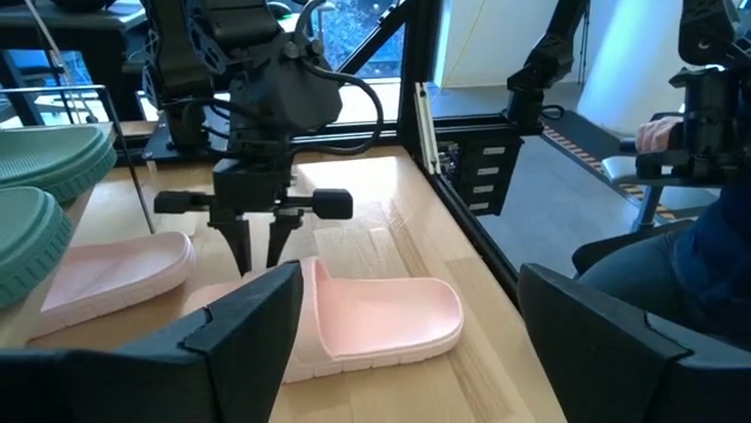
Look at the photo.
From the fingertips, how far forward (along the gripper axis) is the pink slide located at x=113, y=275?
240 millimetres
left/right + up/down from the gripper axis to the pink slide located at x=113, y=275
280 millimetres left, then 132 millimetres down
